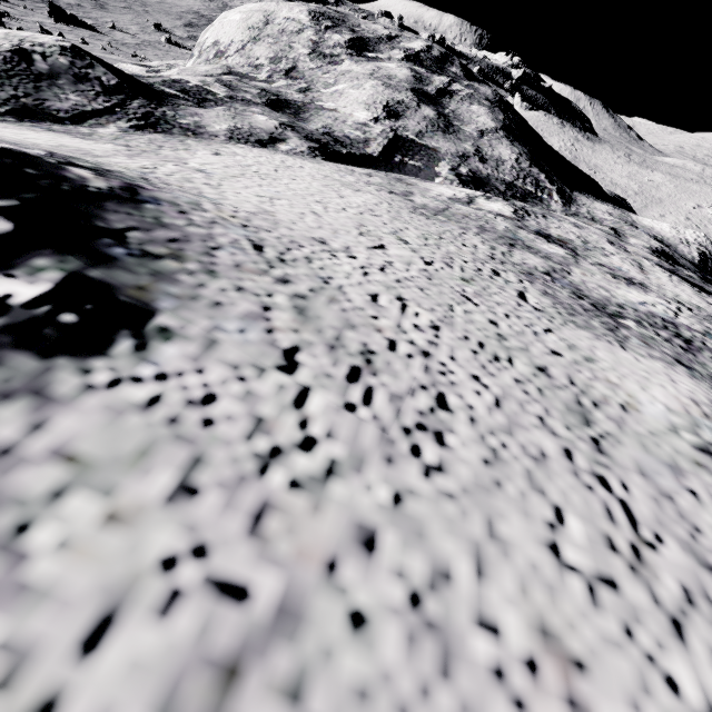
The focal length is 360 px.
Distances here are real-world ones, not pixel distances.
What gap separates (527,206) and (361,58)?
3.29 metres

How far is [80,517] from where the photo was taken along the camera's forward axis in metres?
0.30

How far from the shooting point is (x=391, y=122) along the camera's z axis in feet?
10.5

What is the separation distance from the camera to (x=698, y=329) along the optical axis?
4.19ft

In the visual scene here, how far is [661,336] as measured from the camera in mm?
1160

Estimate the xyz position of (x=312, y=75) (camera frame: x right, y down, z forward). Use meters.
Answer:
(-0.47, -2.99, 3.79)

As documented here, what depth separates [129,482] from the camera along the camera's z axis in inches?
13.0

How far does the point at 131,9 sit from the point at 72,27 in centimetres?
2513

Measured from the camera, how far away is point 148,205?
2.57 feet

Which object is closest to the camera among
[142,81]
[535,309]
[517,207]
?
[535,309]

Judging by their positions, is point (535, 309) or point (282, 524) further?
point (535, 309)

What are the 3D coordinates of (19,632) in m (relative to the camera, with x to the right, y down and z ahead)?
(-0.23, 0.19, 0.24)

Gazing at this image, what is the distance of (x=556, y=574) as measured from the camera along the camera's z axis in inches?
15.2

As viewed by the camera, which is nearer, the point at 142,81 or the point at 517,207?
the point at 517,207

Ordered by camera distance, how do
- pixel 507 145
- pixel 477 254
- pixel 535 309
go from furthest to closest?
pixel 507 145, pixel 477 254, pixel 535 309

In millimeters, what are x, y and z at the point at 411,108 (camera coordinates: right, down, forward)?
(527, -2370, 3408)

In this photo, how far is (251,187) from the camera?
1258 millimetres

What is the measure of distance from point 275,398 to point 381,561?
221 millimetres

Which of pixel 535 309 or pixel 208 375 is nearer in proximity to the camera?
pixel 208 375

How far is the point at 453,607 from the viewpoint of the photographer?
333 mm

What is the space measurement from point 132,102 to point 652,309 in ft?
9.57

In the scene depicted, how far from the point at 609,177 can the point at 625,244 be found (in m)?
62.5

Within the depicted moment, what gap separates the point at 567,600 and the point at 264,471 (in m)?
0.34
